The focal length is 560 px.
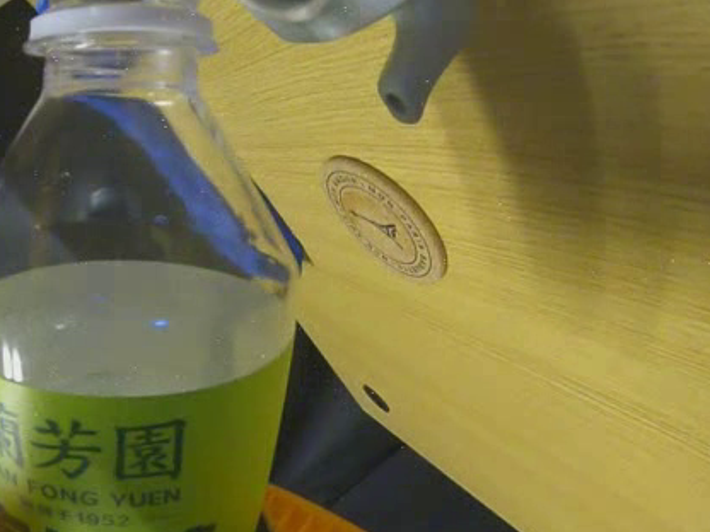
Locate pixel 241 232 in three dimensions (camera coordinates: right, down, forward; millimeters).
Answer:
(-18, -6, 85)

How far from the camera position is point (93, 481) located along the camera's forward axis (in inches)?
2.80

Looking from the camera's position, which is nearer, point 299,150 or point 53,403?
point 53,403

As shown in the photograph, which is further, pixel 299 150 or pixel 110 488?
pixel 299 150

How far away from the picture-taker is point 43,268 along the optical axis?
0.067 m

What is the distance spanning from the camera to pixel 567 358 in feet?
1.009

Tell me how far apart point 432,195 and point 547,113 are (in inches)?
4.50

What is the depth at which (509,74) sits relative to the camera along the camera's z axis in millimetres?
187

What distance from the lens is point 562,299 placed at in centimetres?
27.2

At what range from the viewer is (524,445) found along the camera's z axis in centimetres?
45.4

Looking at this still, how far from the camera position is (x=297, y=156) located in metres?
0.380

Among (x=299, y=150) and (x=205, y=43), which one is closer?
(x=205, y=43)

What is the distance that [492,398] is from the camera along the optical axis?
1.463ft

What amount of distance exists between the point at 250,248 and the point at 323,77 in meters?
0.219

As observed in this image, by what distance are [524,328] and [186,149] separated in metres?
0.286

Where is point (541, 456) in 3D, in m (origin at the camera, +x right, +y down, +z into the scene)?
(0.180, 0.177, 0.436)
